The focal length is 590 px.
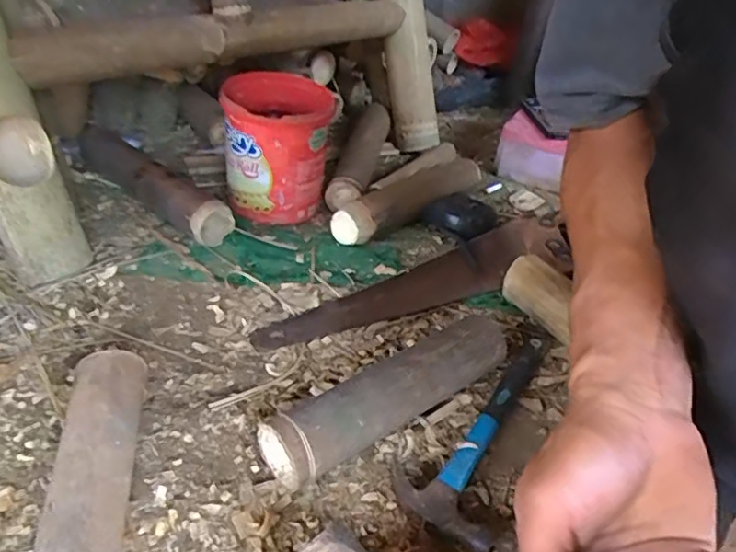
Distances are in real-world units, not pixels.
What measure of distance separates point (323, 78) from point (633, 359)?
905mm

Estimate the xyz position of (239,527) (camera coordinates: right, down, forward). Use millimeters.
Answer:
(-99, 195, 453)

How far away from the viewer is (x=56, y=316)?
0.600 meters

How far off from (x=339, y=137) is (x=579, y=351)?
0.777m

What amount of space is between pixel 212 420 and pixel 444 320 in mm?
288

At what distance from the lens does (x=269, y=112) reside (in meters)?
0.815

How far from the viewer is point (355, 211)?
732mm

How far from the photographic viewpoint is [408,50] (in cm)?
95.5

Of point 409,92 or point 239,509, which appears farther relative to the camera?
point 409,92

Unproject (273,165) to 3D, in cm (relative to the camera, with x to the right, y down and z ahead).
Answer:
(-11.7, -13.7, 74.4)

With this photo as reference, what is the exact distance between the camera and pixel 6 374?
20.66 inches

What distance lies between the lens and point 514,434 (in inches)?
22.02

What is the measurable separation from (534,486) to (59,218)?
1.772 feet

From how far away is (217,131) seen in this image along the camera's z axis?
976 millimetres

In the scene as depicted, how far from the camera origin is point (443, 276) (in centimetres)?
72.5

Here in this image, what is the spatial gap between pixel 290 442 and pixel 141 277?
12.63 inches

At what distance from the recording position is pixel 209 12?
728mm

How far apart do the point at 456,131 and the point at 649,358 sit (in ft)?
3.210

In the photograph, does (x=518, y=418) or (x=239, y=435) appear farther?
(x=518, y=418)

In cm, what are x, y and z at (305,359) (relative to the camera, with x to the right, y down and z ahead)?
(-6.3, 8.5, 60.1)

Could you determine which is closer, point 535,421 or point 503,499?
point 503,499

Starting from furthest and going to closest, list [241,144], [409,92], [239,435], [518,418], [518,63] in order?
[518,63], [409,92], [241,144], [518,418], [239,435]

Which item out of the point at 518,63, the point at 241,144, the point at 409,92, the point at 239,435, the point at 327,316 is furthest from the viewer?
the point at 518,63
